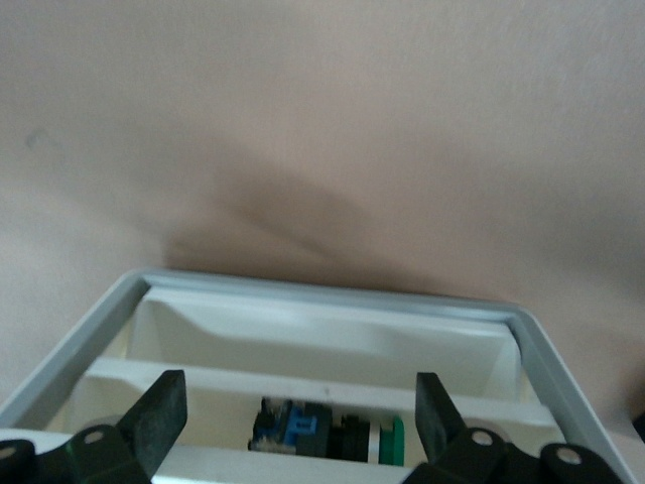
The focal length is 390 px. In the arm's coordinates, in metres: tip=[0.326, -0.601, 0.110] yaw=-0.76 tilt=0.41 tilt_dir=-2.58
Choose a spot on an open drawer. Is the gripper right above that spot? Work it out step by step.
Open drawer: at (323, 293)
Going straight down, the gripper lands at: (328, 256)
Offset right in the picture: about -0.002 m
Offset up in the picture: about -0.023 m
Picture right, in the arm's axes = (cos(yaw), sin(yaw)) = (cos(-0.76), sin(-0.76)) = (0.725, -0.689)
Picture up, in the arm's axes = (-sin(yaw), cos(yaw)) = (0.689, 0.725)
Move = offset right * picture right + offset up * picture up = -0.002 * (0.725, -0.689) + (-0.023) * (0.689, 0.725) = (-0.017, -0.015) m
New position = tip + move = (0.326, -0.601) + (-0.017, -0.015) = (0.309, -0.616) m
Distance to move = sqrt((-0.017)^2 + (-0.015)^2) = 0.023 m
Lined up (within 0.02 m)? 0.023 >= 0.02, so no
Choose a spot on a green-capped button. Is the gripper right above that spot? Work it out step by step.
Green-capped button: at (333, 435)
Going straight down, the gripper lands at: (328, 256)
Offset right in the picture: about 0.012 m
Offset up in the picture: about -0.045 m
Picture right, in the arm's axes = (cos(yaw), sin(yaw)) = (cos(-0.76), sin(-0.76)) = (0.725, -0.689)
Picture up, in the arm's axes = (-sin(yaw), cos(yaw)) = (0.689, 0.725)
Move = offset right * picture right + offset up * picture up = 0.012 * (0.725, -0.689) + (-0.045) * (0.689, 0.725) = (-0.022, -0.041) m
New position = tip + move = (0.326, -0.601) + (-0.022, -0.041) = (0.304, -0.642) m
Distance to move = sqrt((-0.022)^2 + (-0.041)^2) = 0.047 m
Lined up (within 0.02 m)? 0.047 >= 0.02, so no
